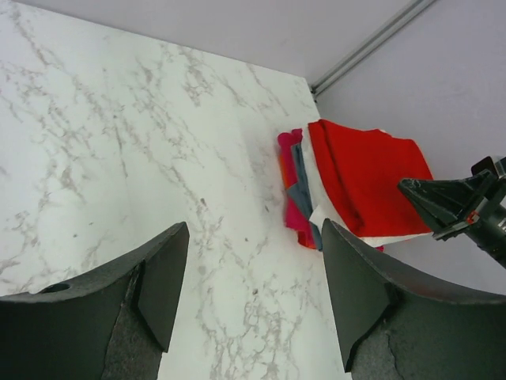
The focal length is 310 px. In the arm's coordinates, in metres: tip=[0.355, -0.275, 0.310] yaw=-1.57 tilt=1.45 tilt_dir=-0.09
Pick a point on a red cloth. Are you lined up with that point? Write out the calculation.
Red cloth: pixel (362, 165)
Where the gripper would land if lowered vertically: (106, 314)
Offset right in the image ~ 0.306 m
Offset up in the image ~ 0.238 m
Image right, in the arm's axes = (cos(yaw), sin(yaw)) = (cos(-1.57), sin(-1.57)) = (0.001, -1.000)
Image up, in the arm's axes = (-sin(yaw), cos(yaw)) = (1.000, 0.001)
Move = offset right * image right + offset up * image up = 0.306 * (0.001, -1.000) + 0.238 * (1.000, 0.001) = (0.238, -0.306) m
New position = tip + move = (0.355, -0.275) + (0.238, -0.306) = (0.593, -0.581) m
Distance to move = sqrt(0.238**2 + (-0.306)**2) = 0.388 m
Lined up (within 0.02 m)? 0.388 >= 0.02, so no
